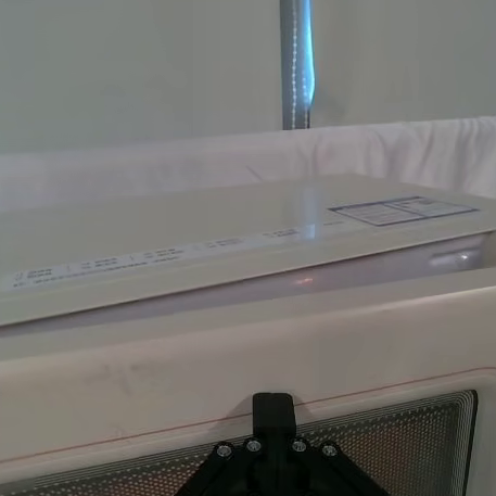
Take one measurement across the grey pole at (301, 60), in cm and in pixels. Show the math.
Physical size ≈ 6.2 cm
Endpoints: (281, 60), (314, 60)
Size in pixels = 314 - 281 = 33 px
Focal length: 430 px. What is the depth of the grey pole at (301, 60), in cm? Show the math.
Distance from the camera = focal length * physical size / size in pixels = 430 * 6.2 / 33 = 80.8 cm
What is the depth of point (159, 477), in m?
0.175
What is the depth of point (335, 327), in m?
0.175
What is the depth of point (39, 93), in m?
0.673
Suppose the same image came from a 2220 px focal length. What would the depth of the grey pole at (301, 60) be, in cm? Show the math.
Distance from the camera = focal length * physical size / size in pixels = 2220 * 6.2 / 33 = 417.1 cm
